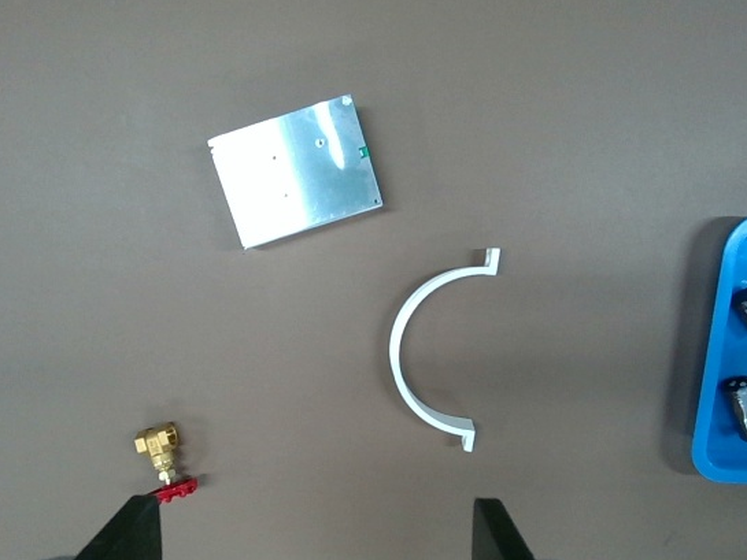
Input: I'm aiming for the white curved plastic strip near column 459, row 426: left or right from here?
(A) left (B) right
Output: (B)
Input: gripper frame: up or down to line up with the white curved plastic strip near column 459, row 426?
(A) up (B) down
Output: (B)
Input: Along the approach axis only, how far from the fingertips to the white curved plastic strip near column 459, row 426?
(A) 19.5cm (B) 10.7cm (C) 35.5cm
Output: (C)
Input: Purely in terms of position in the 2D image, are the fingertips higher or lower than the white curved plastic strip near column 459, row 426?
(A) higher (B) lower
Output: (B)
